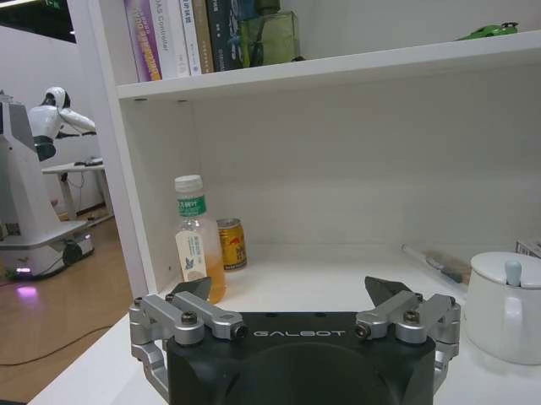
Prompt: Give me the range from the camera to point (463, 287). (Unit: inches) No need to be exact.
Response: approximately 20 inches

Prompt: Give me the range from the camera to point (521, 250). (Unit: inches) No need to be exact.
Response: approximately 23 inches

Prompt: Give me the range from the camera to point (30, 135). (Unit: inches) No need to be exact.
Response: approximately 93 inches

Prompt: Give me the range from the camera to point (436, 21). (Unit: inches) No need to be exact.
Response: approximately 22 inches

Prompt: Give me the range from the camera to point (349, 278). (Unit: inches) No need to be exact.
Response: approximately 23 inches

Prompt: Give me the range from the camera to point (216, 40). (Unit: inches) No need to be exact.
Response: approximately 19 inches

